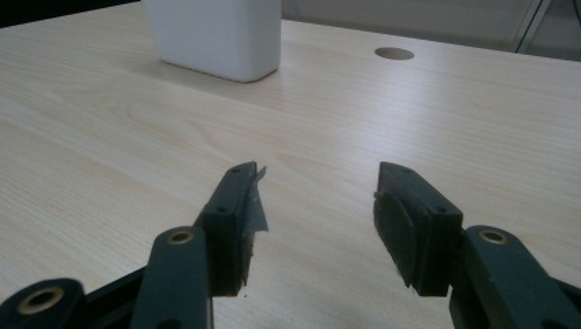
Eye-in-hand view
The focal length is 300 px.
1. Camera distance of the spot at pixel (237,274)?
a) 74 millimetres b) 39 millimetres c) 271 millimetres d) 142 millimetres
a)
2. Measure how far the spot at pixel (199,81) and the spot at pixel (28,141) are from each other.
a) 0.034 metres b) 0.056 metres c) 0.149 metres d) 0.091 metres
c)
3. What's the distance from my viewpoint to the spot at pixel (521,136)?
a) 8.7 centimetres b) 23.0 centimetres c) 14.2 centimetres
b)
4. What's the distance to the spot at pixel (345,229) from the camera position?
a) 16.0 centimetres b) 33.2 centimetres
a)
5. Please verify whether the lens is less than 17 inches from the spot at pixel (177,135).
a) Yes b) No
a)
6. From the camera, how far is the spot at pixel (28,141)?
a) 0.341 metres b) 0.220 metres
b)
